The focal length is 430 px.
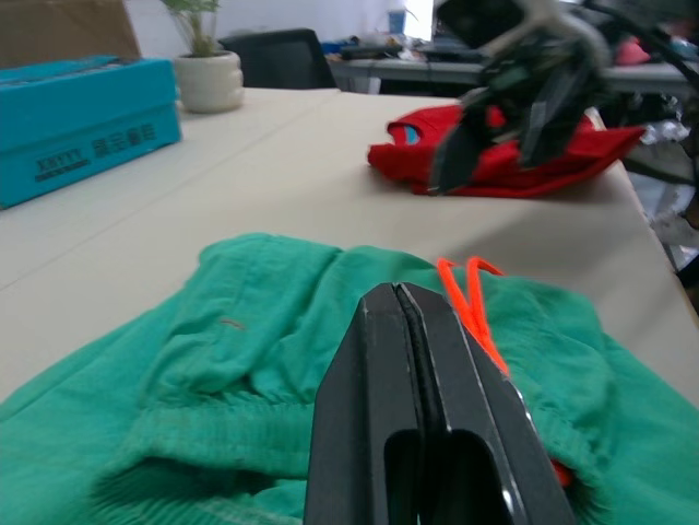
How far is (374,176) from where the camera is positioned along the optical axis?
1.407 feet

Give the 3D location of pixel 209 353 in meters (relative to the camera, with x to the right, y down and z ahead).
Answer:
(-0.049, 0.033, 0.152)

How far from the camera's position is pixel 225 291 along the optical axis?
0.643 ft

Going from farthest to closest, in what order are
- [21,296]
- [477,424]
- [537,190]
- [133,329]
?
1. [537,190]
2. [21,296]
3. [133,329]
4. [477,424]

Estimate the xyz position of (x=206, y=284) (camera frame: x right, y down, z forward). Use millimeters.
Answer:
(-65, 11, 197)

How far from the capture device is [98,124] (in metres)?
0.42

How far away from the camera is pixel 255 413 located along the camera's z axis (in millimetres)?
131

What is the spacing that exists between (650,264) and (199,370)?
28.8 cm

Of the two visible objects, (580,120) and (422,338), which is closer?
(422,338)

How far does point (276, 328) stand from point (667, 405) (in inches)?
5.86

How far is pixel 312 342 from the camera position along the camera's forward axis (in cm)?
16.7

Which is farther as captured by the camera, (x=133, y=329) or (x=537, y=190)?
(x=537, y=190)

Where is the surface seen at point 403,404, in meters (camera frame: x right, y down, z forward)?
(0.008, 0.020, 0.060)

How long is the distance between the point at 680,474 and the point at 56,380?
230 millimetres

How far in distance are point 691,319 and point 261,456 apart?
0.24 meters

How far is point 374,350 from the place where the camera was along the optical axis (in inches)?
2.65

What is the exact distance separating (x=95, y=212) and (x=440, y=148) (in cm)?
30.1

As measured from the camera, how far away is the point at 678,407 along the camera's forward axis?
15.3 centimetres

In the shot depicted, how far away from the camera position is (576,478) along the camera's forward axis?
0.389 ft

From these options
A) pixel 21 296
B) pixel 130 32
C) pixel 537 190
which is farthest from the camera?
pixel 130 32

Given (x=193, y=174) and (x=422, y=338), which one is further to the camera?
(x=193, y=174)

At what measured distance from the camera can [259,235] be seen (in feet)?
0.77

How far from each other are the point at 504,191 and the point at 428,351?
1.086ft
